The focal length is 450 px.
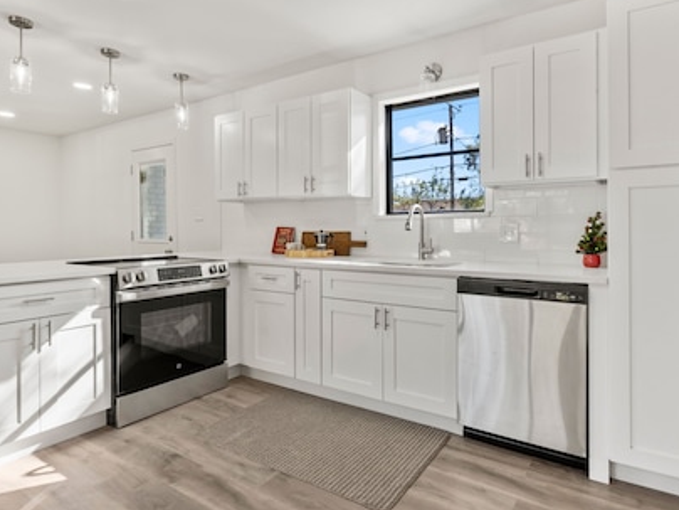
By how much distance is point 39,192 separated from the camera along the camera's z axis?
21.9 feet

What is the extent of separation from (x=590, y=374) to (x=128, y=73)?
4.20m

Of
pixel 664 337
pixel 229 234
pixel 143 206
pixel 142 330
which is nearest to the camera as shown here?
pixel 664 337

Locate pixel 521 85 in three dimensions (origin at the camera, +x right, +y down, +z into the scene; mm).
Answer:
(1070, -997, 2487)

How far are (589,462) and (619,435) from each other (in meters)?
0.21

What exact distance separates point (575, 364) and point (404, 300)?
0.98 m

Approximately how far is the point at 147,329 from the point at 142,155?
10.9 feet

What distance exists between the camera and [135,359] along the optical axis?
2.90 m

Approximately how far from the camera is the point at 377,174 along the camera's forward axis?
348 cm

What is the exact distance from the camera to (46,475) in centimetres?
233

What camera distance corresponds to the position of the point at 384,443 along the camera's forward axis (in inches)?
99.7

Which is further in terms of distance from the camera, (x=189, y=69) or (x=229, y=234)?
(x=229, y=234)

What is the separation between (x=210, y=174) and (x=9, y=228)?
363cm

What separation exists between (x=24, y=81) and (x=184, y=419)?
218 centimetres

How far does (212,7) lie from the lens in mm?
2741

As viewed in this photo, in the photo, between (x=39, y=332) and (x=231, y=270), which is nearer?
(x=39, y=332)

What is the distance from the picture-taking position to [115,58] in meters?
3.57

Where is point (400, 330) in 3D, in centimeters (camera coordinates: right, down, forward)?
(38, 45, 273)

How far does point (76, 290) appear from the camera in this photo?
105 inches

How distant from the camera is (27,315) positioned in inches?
96.3

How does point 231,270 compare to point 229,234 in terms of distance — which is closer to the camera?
point 231,270

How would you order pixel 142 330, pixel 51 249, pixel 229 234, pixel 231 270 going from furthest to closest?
1. pixel 51 249
2. pixel 229 234
3. pixel 231 270
4. pixel 142 330

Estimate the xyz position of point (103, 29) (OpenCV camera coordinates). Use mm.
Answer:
(-1619, -1562, 3076)
